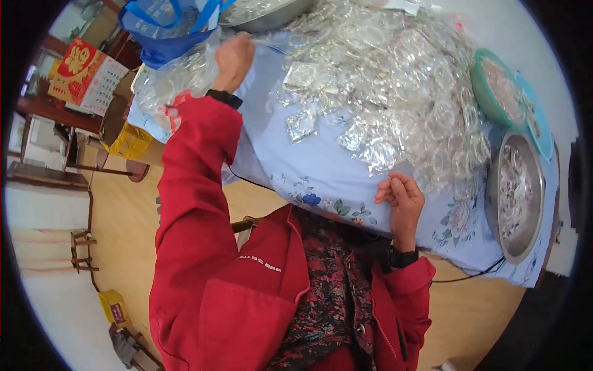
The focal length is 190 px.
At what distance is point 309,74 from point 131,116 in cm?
73.8

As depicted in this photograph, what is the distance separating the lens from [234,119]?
0.303m

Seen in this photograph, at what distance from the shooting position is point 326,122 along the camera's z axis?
0.376 meters

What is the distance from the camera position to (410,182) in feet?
0.952

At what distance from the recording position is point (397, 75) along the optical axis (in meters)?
0.286

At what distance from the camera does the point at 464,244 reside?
0.308 m

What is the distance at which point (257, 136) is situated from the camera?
0.401 metres

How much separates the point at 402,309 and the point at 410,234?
0.144m

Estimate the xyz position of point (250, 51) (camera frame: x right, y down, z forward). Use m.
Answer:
(-0.088, -0.263, 0.299)

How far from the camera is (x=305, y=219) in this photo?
51.4cm

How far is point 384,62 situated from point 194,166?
422mm

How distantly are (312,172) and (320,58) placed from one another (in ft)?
0.853

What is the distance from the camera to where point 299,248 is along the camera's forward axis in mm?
284

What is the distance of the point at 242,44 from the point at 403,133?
352 millimetres

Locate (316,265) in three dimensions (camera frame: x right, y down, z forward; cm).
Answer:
(3.1, 12.0, 26.3)

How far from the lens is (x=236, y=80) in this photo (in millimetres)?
298

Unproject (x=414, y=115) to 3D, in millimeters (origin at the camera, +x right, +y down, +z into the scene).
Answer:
(229, -133, 296)

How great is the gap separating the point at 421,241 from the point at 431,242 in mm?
24

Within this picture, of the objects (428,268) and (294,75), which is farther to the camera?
(294,75)
